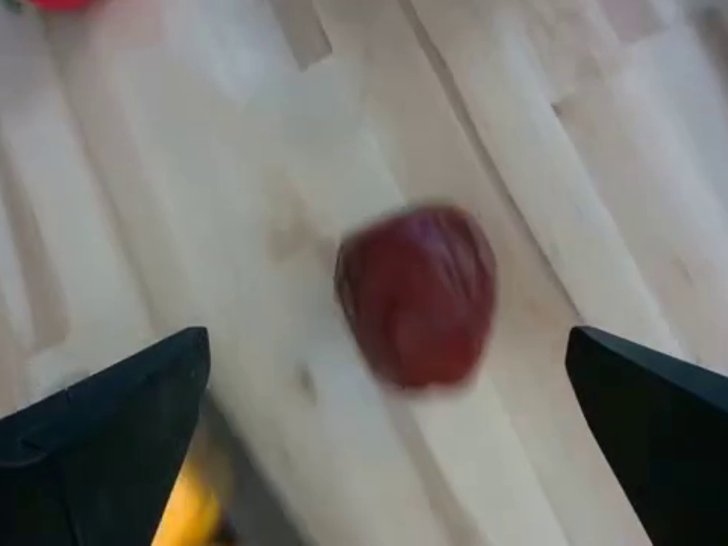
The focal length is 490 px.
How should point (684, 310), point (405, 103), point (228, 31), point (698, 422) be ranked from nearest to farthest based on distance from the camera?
point (698, 422) → point (684, 310) → point (405, 103) → point (228, 31)

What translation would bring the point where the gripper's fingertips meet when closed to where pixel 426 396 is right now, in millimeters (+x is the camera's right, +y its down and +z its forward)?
(25, 48, 156)

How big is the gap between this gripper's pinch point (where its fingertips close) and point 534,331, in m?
0.17

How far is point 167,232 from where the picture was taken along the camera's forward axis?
0.984ft

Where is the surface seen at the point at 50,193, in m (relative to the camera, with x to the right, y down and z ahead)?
(-0.206, -0.052, 0.318)

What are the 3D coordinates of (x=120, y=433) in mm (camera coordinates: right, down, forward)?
(-36, 24, 73)

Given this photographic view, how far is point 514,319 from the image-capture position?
0.26m

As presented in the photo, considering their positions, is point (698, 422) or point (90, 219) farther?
point (90, 219)

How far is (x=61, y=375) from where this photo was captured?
12.17 inches

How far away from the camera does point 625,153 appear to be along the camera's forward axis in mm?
252

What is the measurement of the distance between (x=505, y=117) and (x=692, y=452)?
0.728 ft

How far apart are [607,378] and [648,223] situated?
0.613 feet

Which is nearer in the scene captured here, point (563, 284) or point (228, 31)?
point (563, 284)

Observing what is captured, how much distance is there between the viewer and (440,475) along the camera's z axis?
0.26m

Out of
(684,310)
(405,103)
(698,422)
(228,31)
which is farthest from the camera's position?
(228,31)

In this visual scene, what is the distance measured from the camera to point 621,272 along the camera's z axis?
0.25 meters

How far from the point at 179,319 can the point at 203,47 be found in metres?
0.17

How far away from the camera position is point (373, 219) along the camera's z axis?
0.906 feet

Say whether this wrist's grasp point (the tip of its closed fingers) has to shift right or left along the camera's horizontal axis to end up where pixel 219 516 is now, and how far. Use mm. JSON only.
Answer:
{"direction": "left", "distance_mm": 81}

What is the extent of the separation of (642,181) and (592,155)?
0.090 ft

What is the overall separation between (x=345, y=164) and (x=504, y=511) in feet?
0.67

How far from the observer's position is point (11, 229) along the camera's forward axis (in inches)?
12.70

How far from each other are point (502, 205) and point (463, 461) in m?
0.14

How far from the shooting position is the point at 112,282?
1.002 ft

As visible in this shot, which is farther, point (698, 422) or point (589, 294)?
point (589, 294)

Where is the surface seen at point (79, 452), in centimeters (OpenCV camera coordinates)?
(-3.8, 2.4, 6.4)

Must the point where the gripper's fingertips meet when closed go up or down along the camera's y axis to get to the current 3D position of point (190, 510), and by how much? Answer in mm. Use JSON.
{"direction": "down", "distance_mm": 91}
